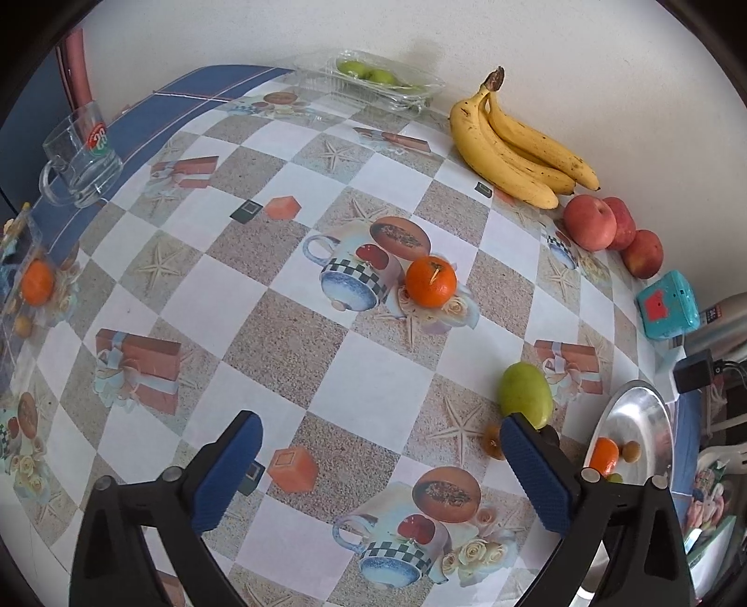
(1) In an unaltered print of this photo, which half, right or left, should you tell a friend to check for the green pear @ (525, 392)?
Solution: right
(2) Relative to the green pear, is steering to the left a move away from or toward it?
Solution: away from
(3) Discarding the one that sits lower in the picture, which of the green pear or the orange @ (432, 277) is kept?
Solution: the orange
